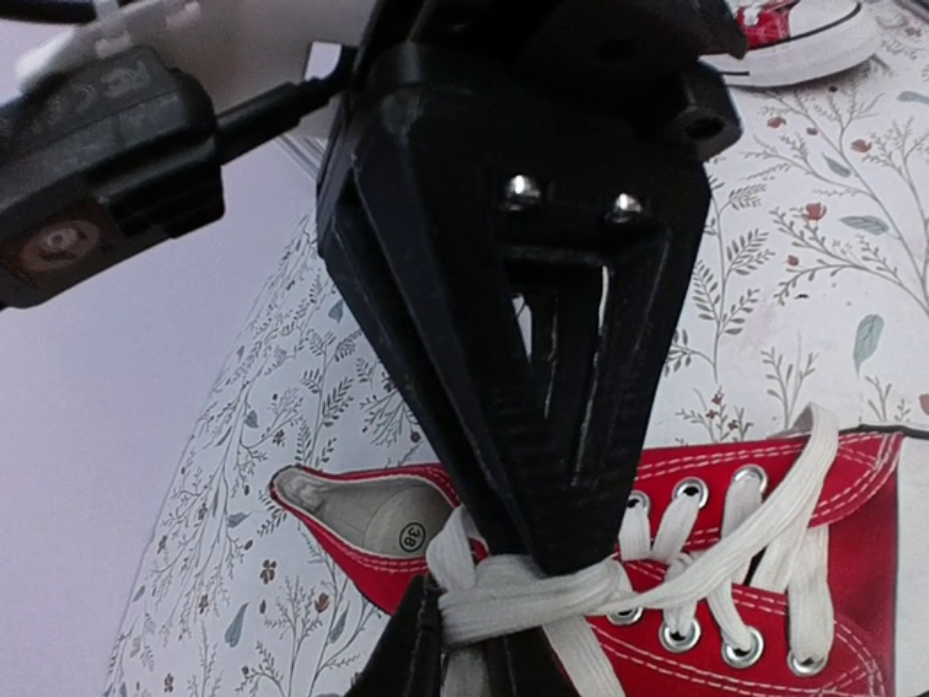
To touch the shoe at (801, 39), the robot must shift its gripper one hundred ninety-one millimetres right, one hundred fifty-six millimetres up and one hundred eighty-nine millimetres forward.
